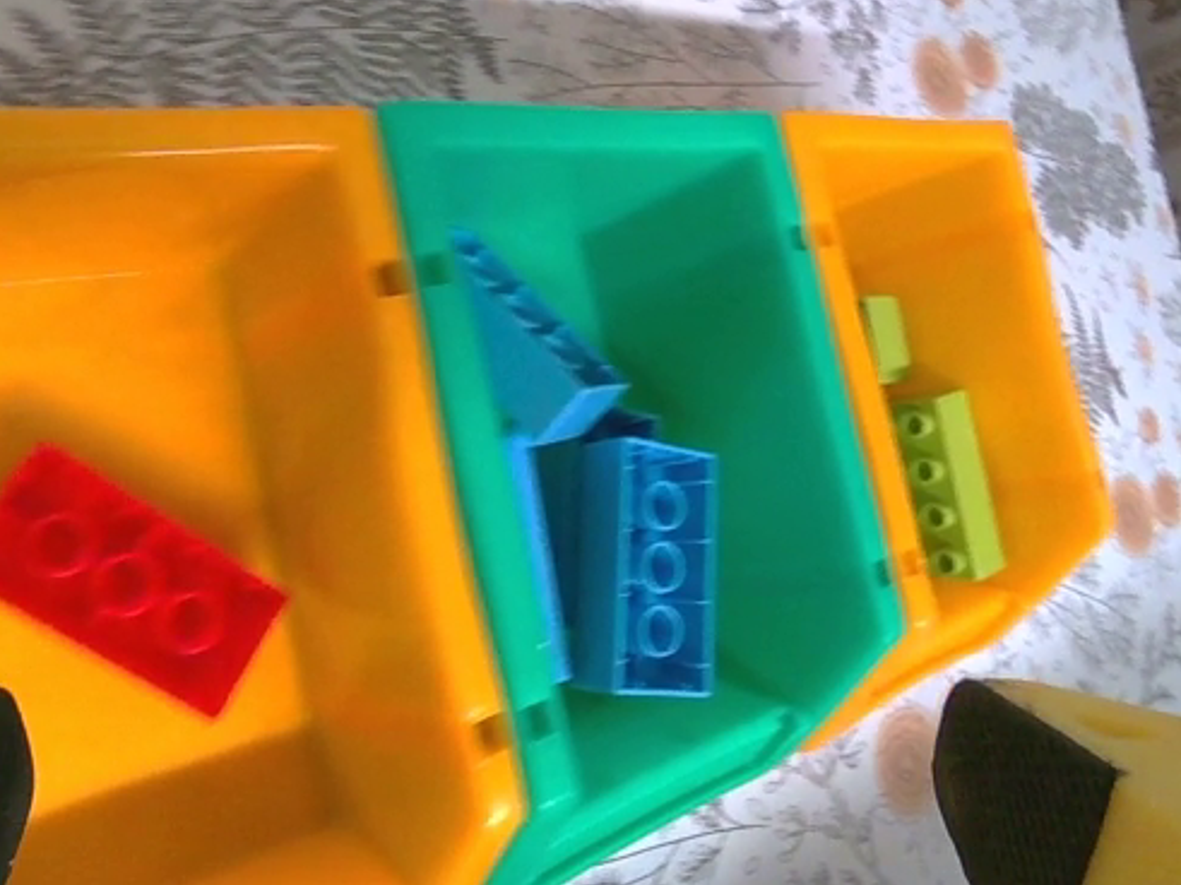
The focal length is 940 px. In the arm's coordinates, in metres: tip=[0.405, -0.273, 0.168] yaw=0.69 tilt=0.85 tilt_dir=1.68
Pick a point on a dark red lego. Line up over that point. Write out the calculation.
Dark red lego: pixel (66, 547)
Spot straight below the gripper: (164, 667)
Error right in the picture ≈ -0.021 m
Error up in the picture ≈ 0.024 m
Picture right, in the arm's axes = (cos(yaw), sin(yaw)) = (cos(0.69), sin(0.69)) = (0.771, 0.637)
Picture up, in the arm's axes = (-sin(yaw), cos(yaw)) = (-0.637, 0.771)
Move = error right · picture right + error up · picture up = -0.021 · (0.771, 0.637) + 0.024 · (-0.637, 0.771) = (-0.031, 0.005) m
New position = tip + move = (0.405, -0.273) + (-0.031, 0.005) = (0.374, -0.268) m
Distance to move = √((-0.031)² + 0.005²) = 0.031 m
Lined up before the move (within 0.02 m)? 0.031 ≥ 0.02, so no
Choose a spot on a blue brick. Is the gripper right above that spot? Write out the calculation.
Blue brick: pixel (643, 638)
Spot straight below the gripper: (164, 667)
Error right in the picture ≈ 0.110 m
Error up in the picture ≈ 0.003 m
Picture right, in the arm's axes = (cos(yaw), sin(yaw)) = (cos(0.69), sin(0.69)) = (0.771, 0.637)
Picture up, in the arm's axes = (-sin(yaw), cos(yaw)) = (-0.637, 0.771)
Move = error right · picture right + error up · picture up = 0.110 · (0.771, 0.637) + 0.003 · (-0.637, 0.771) = (0.083, 0.072) m
New position = tip + move = (0.405, -0.273) + (0.083, 0.072) = (0.488, -0.201) m
Distance to move = √(0.083² + 0.072²) = 0.110 m
Lined up (within 0.02 m)? 0.110 ≥ 0.02, so no
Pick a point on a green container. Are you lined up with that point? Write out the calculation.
Green container: pixel (650, 227)
Spot straight below the gripper: (164, 667)
Error right in the picture ≈ 0.132 m
Error up in the picture ≈ 0.121 m
Picture right, in the arm's axes = (cos(yaw), sin(yaw)) = (cos(0.69), sin(0.69)) = (0.771, 0.637)
Picture up, in the arm's axes = (-sin(yaw), cos(yaw)) = (-0.637, 0.771)
Move = error right · picture right + error up · picture up = 0.132 · (0.771, 0.637) + 0.121 · (-0.637, 0.771) = (0.025, 0.177) m
New position = tip + move = (0.405, -0.273) + (0.025, 0.177) = (0.430, -0.096) m
Distance to move = √(0.025² + 0.177²) = 0.179 m
Lined up (within 0.02 m)? 0.179 ≥ 0.02, so no
